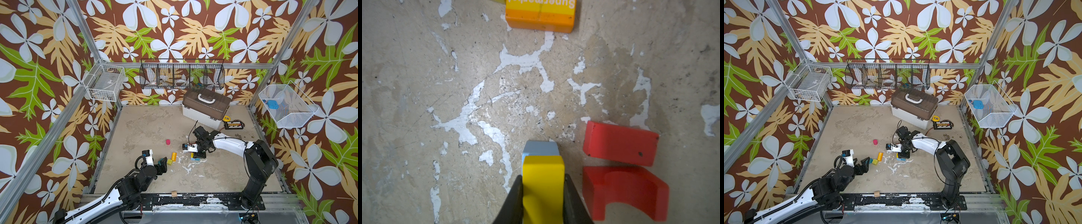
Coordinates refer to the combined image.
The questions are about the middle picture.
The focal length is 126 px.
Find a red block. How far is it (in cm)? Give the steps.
Pixel: (620, 142)
Endpoints: (617, 161), (623, 126)
Size in pixels = √((623 - 617)² + (161 - 126)²) = 36 px
Actual size ≈ 3.0 cm
Distance from the camera = focal length × actual size / size in pixels = 126 × 3.0 / 36 = 10.5 cm
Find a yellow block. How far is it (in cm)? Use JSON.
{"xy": [543, 168], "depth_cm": 8.2}
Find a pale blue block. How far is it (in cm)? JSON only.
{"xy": [539, 148], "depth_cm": 10.8}
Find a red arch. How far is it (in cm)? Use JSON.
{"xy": [623, 186], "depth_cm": 11.8}
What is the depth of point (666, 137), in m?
0.126
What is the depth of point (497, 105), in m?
0.126
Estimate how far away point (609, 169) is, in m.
0.124
